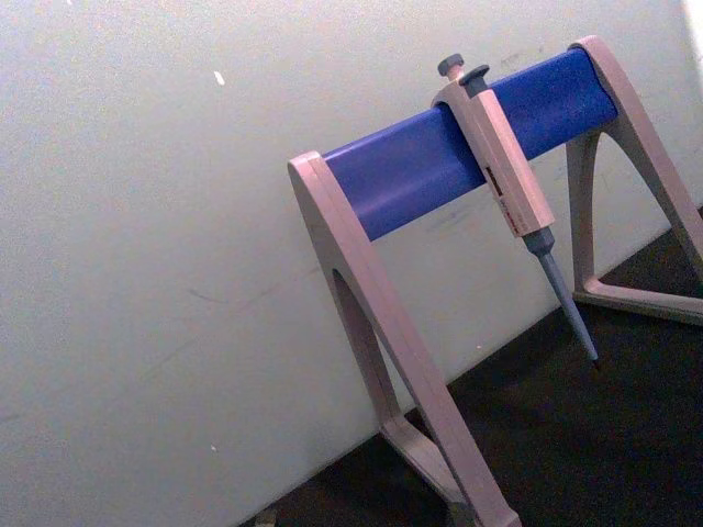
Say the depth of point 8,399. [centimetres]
33.0 centimetres
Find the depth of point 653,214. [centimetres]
51.0 centimetres
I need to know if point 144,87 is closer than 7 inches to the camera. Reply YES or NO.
NO
